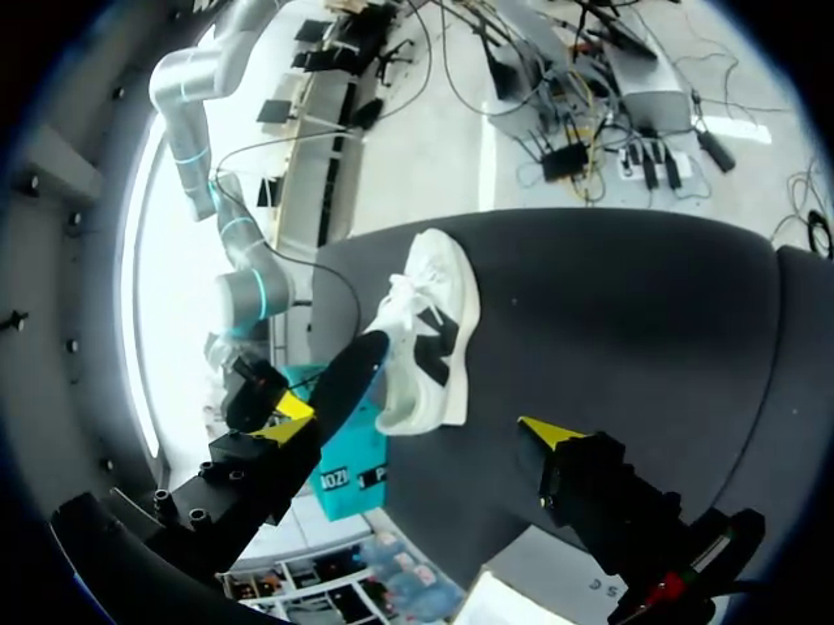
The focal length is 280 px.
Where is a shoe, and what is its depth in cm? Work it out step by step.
Pixel: (430, 311)
Opposite edges: (408, 434), (436, 229)
Span in pixels = √((436 − 408)² + (434 − 229)²) = 207 px
True span ≈ 28.1 cm
Distance from the camera = focal length × true span ÷ span in pixels = 280 × 28.1 ÷ 207 = 38.0 cm
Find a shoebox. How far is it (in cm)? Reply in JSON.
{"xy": [348, 475], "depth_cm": 52.1}
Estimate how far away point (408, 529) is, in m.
0.514
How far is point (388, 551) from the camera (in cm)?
186.8
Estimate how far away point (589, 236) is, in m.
0.236
